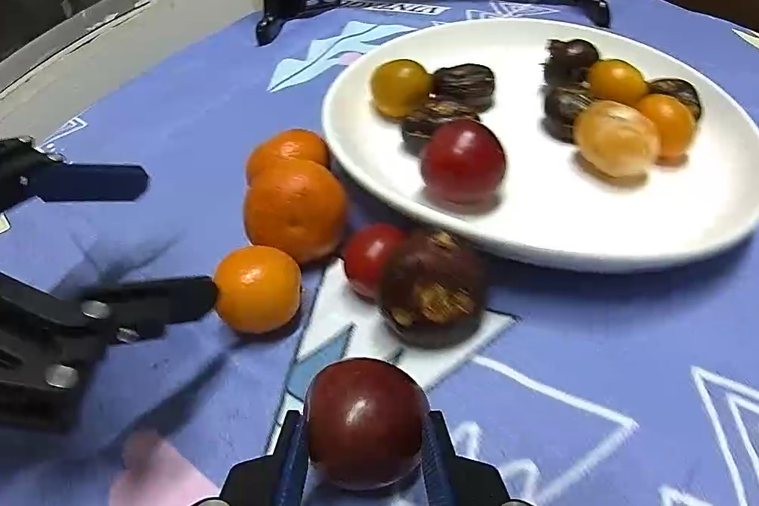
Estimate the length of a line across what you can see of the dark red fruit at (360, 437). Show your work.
Actual size ≈ 3.9 cm
Endpoints: (351, 489), (375, 359)
Size in the image = sqrt((375 - 351)^2 + (489 - 359)^2) = 132 px
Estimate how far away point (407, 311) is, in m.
0.161
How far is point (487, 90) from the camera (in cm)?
24.8
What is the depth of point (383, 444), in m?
0.123
